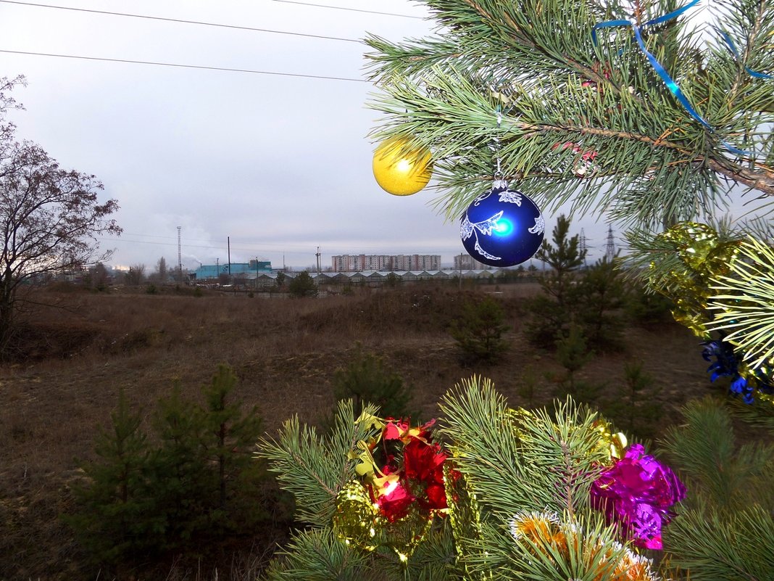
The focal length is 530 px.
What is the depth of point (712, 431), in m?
0.788
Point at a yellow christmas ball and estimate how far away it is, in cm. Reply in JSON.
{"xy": [401, 167], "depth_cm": 53.3}
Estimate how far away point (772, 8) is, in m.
0.422
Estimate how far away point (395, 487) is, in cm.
49.0
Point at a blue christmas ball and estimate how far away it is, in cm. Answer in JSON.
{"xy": [502, 227], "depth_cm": 49.8}
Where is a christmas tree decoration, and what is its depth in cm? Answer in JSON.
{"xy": [393, 487], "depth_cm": 48.8}
